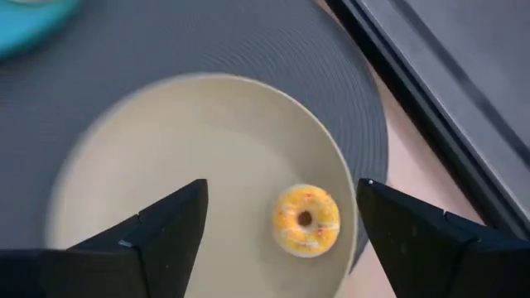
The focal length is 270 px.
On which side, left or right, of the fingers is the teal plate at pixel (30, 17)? left
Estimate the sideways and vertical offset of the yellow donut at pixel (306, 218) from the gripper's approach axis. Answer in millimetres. 20 millimetres to the right / 60 millimetres down
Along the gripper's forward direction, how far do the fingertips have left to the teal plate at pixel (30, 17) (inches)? roughly 6.3 inches
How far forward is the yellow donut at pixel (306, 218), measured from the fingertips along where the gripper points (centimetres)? roughly 6.7 centimetres
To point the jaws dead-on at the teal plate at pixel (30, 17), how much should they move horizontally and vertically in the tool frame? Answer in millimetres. 213 millimetres to the left / 79 millimetres up
